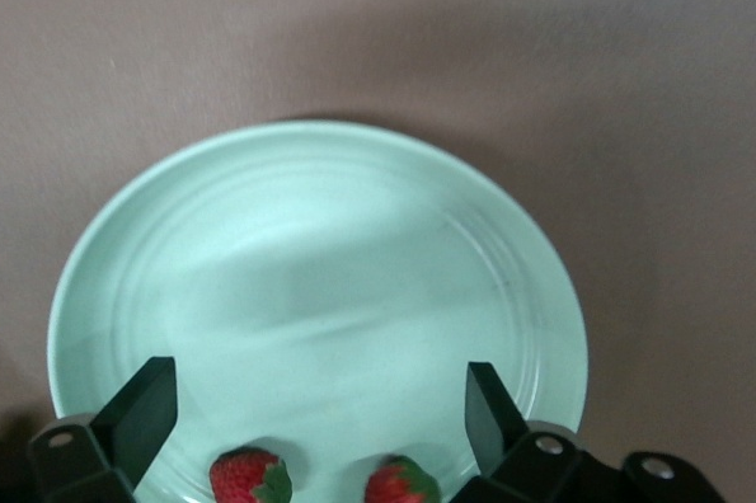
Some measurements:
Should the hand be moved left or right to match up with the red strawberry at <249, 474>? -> left
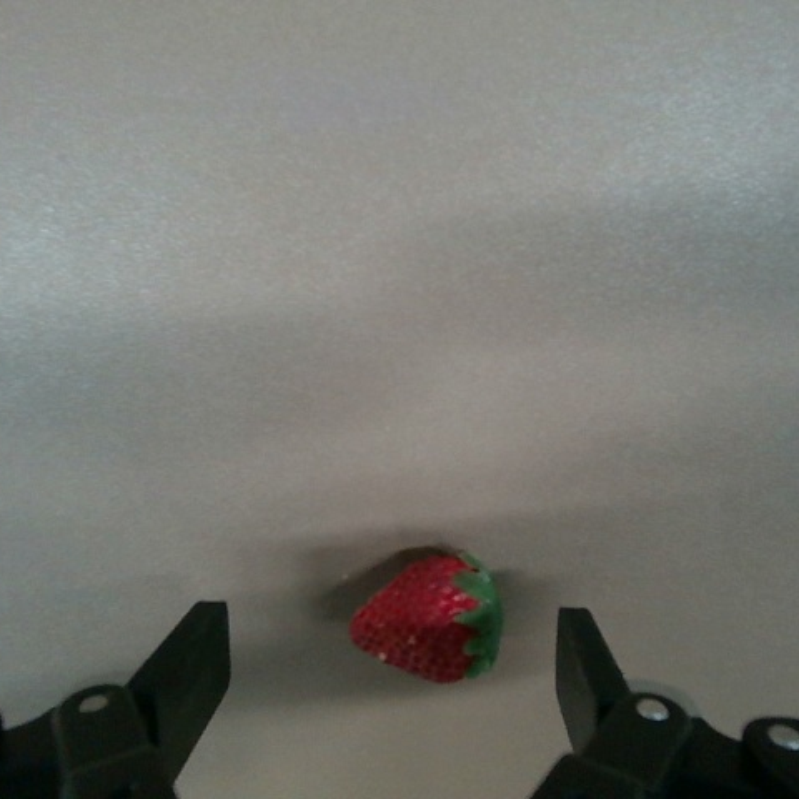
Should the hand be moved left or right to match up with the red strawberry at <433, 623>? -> right
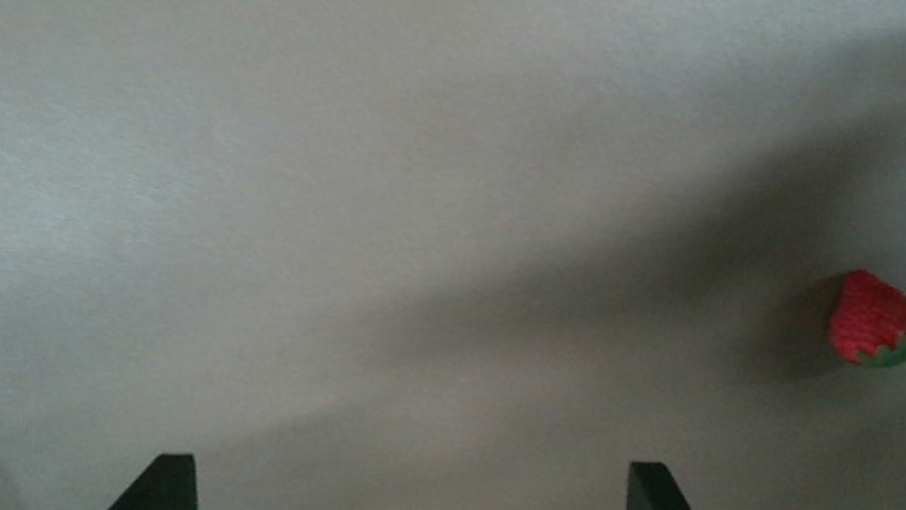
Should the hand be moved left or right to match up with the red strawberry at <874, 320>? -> right
